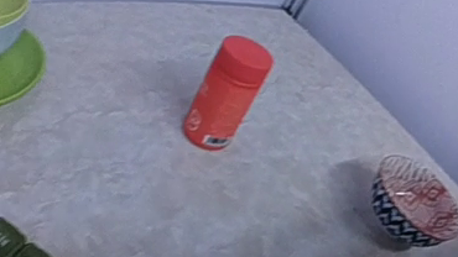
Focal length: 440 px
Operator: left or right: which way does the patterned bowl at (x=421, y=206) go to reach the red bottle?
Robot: left
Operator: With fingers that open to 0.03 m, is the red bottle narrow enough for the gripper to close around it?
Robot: nope
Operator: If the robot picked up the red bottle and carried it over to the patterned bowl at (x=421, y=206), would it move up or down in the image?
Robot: down
